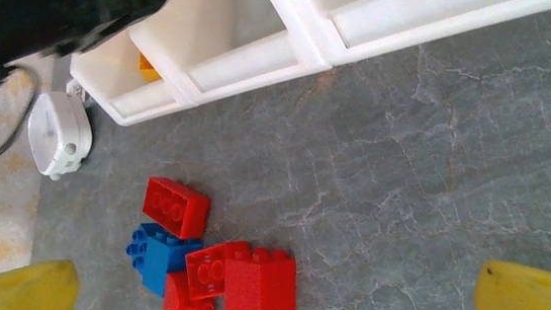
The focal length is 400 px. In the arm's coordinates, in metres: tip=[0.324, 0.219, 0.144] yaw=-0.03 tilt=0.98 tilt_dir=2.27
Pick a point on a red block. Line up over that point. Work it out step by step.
Red block: at (259, 290)
Where the gripper would land: (470, 249)
Error right in the image ≈ -0.105 m
Error up in the image ≈ -0.026 m
Image right, in the arm's axes = (cos(yaw), sin(yaw)) = (cos(-0.03), sin(-0.03)) = (1.000, -0.030)
Image up, in the arm's axes = (-sin(yaw), cos(yaw)) = (0.030, 1.000)
Move = error right × image right + error up × image up = -0.105 × (1.000, -0.030) + (-0.026) × (0.030, 1.000) = (-0.106, -0.023) m
Target = tip + move = (0.324, 0.219) + (-0.106, -0.023) = (0.218, 0.196) m
Distance to move = √((-0.106)² + (-0.023)²) = 0.108 m
Lined up already (within 0.02 m)? 0.108 ≥ 0.02, so no
